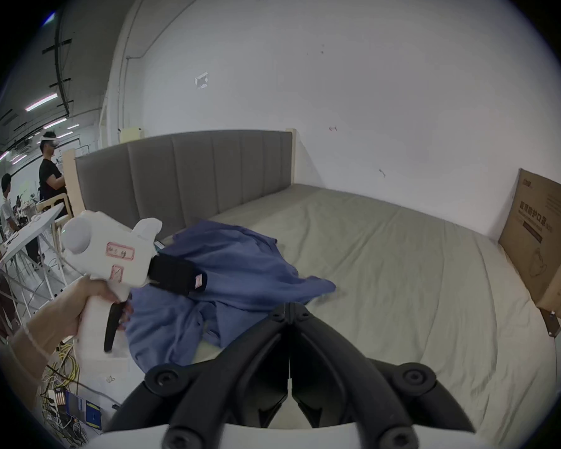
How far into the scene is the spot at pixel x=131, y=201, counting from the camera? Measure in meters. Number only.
0.423
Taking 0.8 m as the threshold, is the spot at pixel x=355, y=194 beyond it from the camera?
Yep.
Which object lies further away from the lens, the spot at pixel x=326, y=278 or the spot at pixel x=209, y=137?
spot at pixel x=209, y=137
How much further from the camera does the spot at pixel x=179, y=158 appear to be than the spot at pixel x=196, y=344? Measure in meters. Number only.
0.287
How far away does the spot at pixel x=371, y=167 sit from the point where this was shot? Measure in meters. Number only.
0.930
